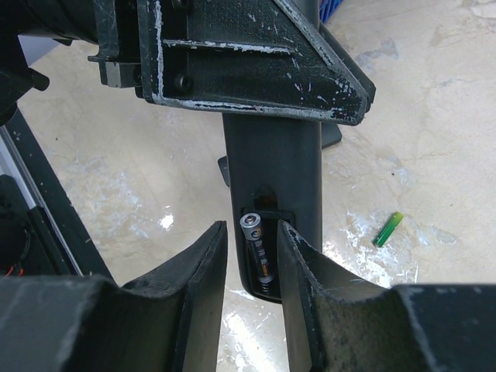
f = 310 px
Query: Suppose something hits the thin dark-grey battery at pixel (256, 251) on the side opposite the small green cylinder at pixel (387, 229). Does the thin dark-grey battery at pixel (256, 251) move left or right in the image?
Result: right
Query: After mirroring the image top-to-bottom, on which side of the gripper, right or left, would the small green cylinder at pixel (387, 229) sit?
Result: right
